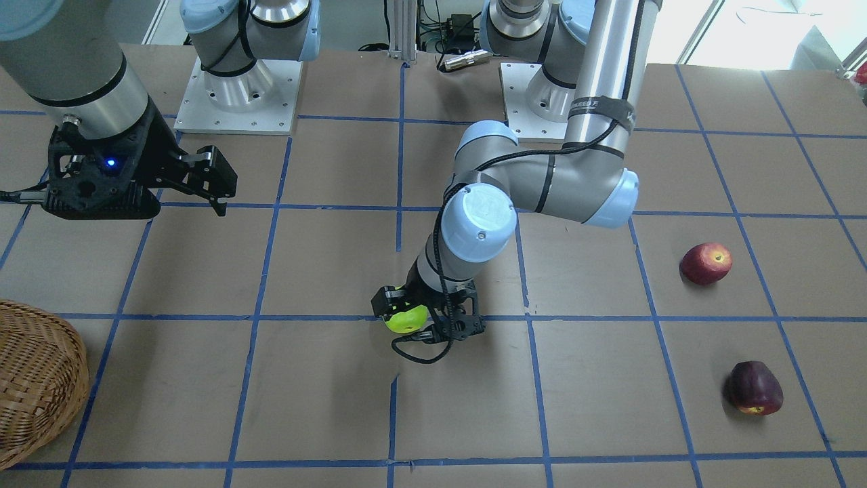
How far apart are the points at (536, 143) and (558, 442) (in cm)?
63.8
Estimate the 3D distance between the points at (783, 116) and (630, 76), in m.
0.880
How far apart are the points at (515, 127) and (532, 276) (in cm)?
37.3
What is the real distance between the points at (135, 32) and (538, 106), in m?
2.400
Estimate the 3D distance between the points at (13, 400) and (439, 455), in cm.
67.0
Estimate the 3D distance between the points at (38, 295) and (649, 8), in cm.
106.4
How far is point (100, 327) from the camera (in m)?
0.822
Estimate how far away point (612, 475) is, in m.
0.741
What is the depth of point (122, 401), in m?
0.763
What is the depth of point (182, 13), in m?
0.894
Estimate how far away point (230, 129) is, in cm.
104.4
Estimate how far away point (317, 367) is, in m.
0.804
